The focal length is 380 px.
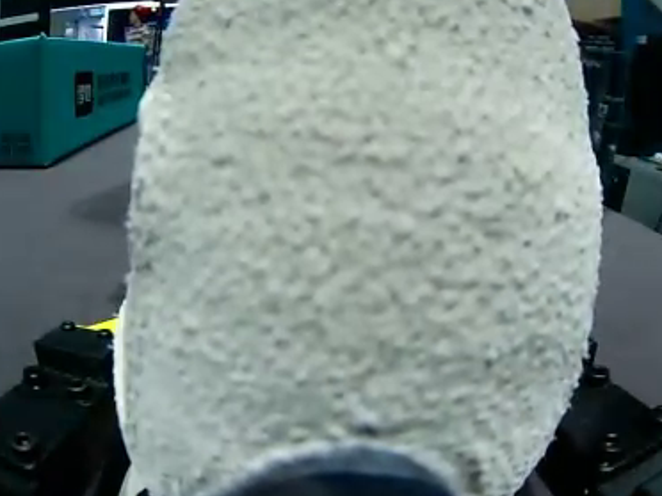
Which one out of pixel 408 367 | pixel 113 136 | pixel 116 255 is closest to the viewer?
pixel 408 367

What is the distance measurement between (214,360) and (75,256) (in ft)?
0.621

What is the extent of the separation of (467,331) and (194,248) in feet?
0.118

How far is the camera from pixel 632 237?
10.62 inches

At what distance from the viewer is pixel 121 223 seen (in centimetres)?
23.0

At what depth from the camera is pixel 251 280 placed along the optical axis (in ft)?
0.148

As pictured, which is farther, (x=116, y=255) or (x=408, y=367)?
(x=116, y=255)

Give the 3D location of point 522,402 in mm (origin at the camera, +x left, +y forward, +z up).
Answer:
(-27, 46, -23)

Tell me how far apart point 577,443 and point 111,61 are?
1.987 feet

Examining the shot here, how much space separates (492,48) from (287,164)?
3.4 centimetres

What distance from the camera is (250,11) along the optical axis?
0.046 metres

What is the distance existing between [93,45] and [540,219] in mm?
527

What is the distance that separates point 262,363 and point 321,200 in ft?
0.071

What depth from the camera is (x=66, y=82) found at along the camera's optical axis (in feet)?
1.051

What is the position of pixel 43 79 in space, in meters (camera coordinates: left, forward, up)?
(0.296, 0.272, 0.154)

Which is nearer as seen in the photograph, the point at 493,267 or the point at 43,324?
the point at 493,267

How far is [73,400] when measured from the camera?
56 mm

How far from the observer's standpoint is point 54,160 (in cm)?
32.5

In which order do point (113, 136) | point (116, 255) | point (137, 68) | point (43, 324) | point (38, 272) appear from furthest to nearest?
point (137, 68), point (113, 136), point (116, 255), point (38, 272), point (43, 324)

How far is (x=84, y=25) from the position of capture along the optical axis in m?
3.545

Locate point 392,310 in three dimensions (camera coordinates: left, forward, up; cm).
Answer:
(-0.7, 4.4, -0.8)

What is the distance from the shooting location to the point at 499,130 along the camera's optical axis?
45mm

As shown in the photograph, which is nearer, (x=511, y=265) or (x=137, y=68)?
(x=511, y=265)
